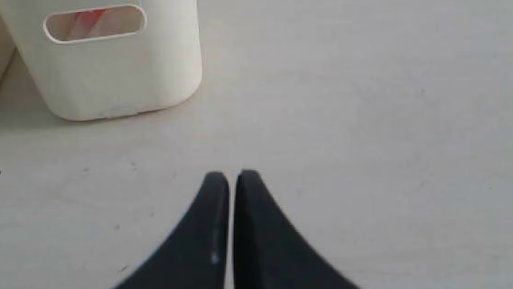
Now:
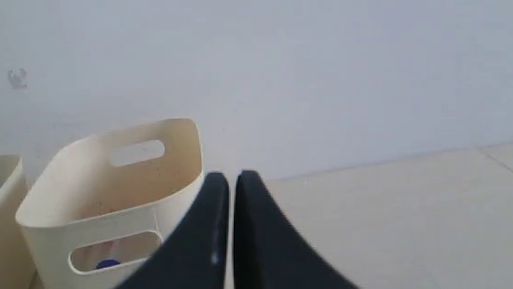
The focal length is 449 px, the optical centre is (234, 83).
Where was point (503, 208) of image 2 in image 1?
[500, 27]
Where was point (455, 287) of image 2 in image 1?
[436, 93]
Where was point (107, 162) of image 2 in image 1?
out of view
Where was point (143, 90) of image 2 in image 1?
out of view
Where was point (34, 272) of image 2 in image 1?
[11, 47]
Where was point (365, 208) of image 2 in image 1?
[358, 18]
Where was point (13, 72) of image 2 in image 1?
out of view
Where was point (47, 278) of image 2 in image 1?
[23, 45]
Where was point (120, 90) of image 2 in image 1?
out of view
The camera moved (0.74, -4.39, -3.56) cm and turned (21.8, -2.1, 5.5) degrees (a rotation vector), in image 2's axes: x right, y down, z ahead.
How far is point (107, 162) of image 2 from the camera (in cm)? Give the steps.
In image 1: out of view, so can't triangulate
Estimated depth ≈ 61.9 cm
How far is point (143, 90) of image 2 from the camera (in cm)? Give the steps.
In image 1: out of view, so can't triangulate
Estimated depth ≈ 66.0 cm
